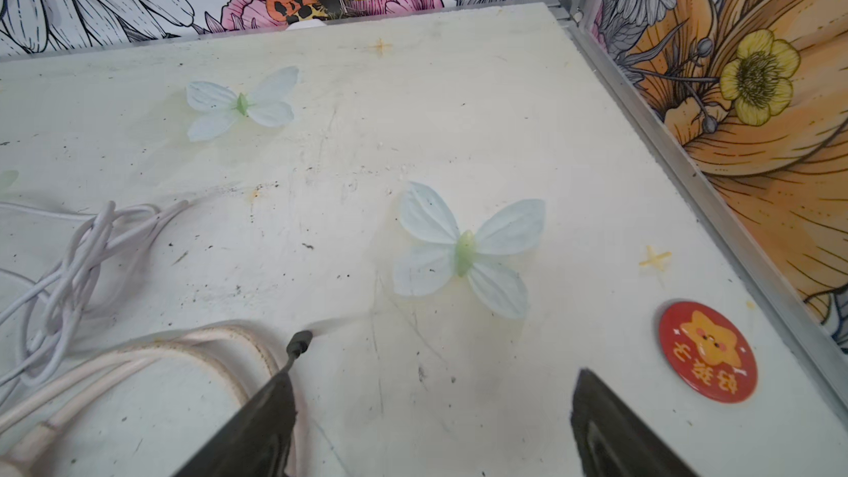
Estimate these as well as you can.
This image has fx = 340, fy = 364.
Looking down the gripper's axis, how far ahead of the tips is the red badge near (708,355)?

Around 66 millimeters to go.

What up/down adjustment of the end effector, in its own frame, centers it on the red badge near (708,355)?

Move 69 millimeters down.

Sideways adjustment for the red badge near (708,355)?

For the red badge near (708,355): 151 millimeters right.

